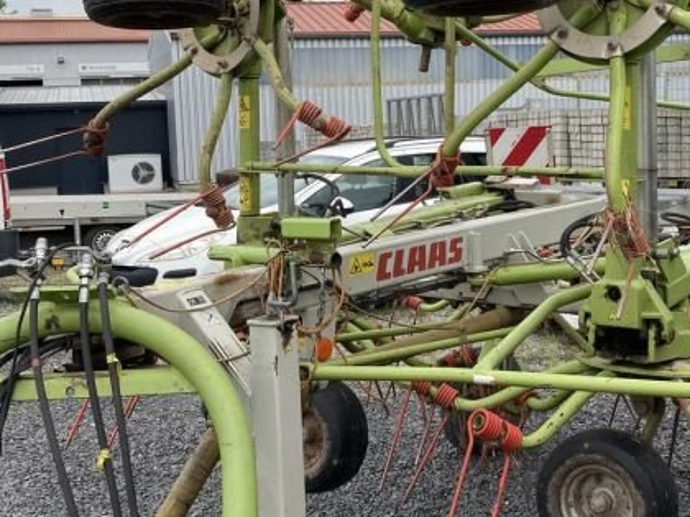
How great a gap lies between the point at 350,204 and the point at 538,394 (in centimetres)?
394

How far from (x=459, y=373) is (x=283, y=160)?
126cm

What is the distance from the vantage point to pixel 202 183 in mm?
4005

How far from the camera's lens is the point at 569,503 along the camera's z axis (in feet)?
9.45

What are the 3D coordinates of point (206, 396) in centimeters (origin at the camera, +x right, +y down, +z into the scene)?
(-29, 29, 215)

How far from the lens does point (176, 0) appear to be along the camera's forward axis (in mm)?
2913

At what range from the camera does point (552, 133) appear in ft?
18.9

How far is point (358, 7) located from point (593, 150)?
2.63 meters

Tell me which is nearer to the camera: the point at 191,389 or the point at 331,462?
the point at 191,389

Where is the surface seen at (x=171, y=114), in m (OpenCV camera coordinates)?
(-2.70, -2.27, 15.67)

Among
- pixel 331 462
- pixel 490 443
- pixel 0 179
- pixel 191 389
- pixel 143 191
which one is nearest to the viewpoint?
pixel 191 389

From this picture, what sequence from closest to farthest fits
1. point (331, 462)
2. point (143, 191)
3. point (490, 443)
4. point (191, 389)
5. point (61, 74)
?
point (191, 389), point (490, 443), point (331, 462), point (143, 191), point (61, 74)

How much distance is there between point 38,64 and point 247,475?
32.0 meters

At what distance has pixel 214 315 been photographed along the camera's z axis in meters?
2.38

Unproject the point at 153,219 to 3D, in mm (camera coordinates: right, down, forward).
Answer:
(-1697, -358, 8987)

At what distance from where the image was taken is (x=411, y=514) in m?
4.11

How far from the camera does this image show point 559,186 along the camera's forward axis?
464 centimetres

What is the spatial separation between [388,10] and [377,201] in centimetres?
426

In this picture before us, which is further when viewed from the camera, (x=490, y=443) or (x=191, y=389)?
(x=490, y=443)

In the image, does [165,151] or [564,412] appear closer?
[564,412]

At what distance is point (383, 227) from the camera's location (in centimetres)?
333

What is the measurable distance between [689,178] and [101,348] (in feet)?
13.7

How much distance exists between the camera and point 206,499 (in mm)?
4316
